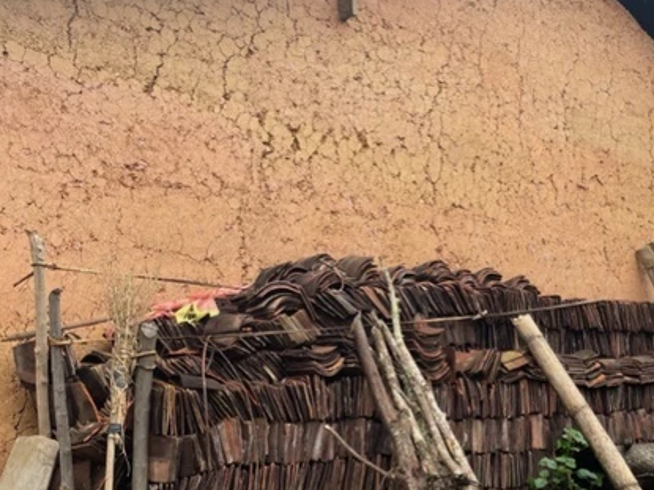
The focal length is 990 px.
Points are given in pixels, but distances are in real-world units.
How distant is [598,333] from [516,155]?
201 cm

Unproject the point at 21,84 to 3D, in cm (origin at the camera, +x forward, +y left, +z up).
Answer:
(529, 165, 87)

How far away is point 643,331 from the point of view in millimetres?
6366

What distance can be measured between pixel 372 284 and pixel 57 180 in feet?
5.86

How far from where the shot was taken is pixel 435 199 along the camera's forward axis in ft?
23.2

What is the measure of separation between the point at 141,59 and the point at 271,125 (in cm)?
96

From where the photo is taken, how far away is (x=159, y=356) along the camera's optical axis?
4370 millimetres

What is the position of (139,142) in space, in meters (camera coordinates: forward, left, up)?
(5.68, 1.08, 0.59)

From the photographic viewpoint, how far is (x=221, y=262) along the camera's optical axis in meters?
5.86

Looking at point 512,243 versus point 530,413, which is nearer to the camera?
point 530,413

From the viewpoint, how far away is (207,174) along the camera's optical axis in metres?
5.92

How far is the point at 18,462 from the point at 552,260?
4559 mm

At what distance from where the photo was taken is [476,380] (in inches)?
208

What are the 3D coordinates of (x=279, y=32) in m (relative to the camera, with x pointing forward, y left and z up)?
(6.54, 0.31, 1.42)

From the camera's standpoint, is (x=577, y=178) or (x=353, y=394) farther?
(x=577, y=178)

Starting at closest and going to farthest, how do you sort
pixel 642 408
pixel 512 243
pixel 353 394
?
pixel 353 394 → pixel 642 408 → pixel 512 243

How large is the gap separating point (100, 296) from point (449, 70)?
344cm

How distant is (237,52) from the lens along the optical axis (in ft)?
20.6

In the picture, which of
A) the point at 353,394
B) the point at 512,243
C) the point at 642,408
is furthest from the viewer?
the point at 512,243

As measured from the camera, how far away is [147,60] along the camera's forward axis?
19.2 ft

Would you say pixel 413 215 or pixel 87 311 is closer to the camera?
pixel 87 311

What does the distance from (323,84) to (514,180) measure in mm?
1825

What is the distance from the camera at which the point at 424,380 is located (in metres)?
4.82
